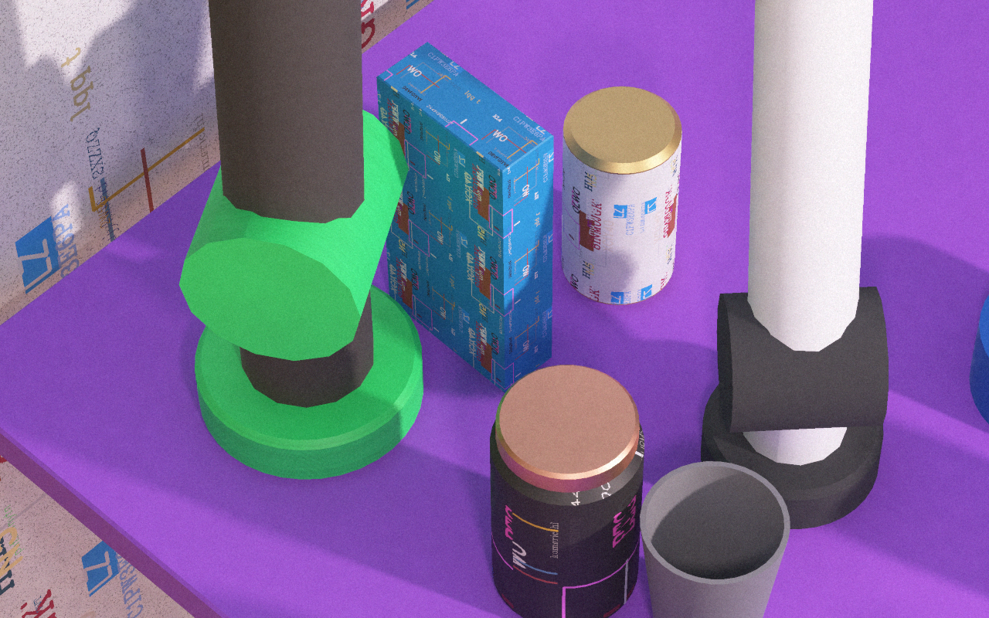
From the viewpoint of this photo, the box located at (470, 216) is 156 cm away.
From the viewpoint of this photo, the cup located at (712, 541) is 154 cm away.
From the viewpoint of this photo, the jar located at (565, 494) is 146 cm away.
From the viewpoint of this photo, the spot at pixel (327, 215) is 149 cm away.
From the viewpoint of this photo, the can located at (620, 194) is 162 cm away.
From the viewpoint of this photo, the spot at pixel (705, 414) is 161 cm away.
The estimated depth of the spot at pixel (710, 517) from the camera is 153 cm.
